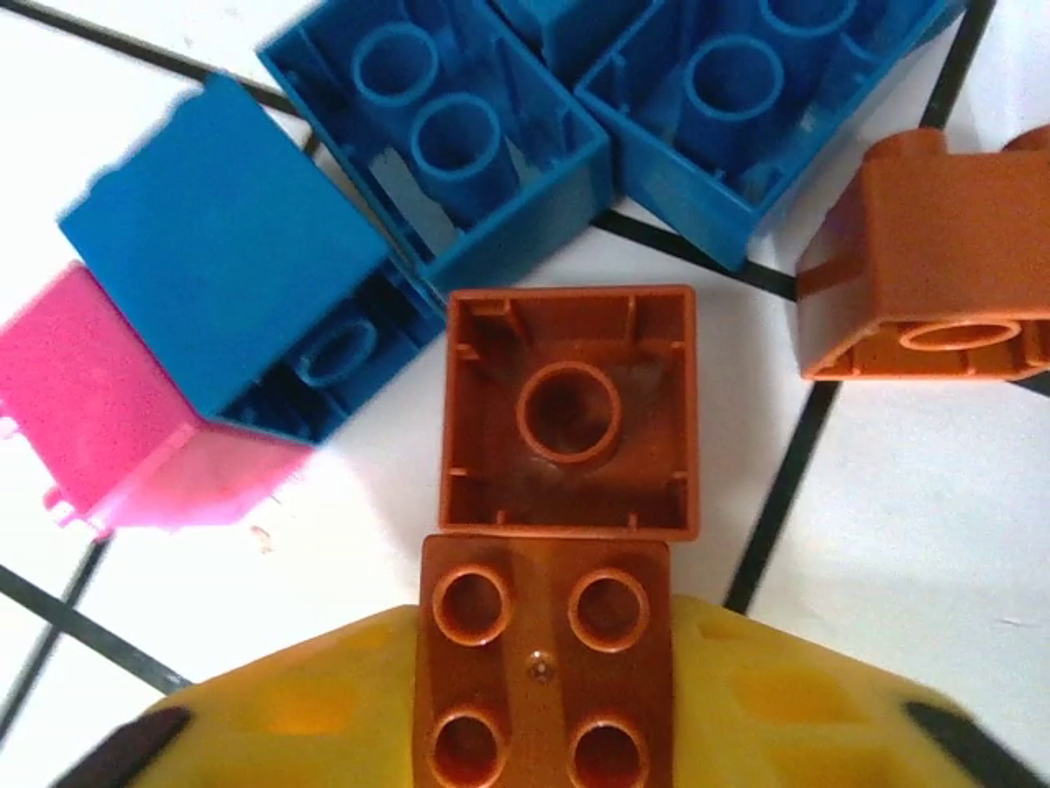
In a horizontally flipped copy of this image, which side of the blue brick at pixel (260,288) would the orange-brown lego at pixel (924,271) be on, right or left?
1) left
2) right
1)
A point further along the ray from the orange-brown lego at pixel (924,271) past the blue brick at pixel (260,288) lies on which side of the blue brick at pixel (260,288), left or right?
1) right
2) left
2)
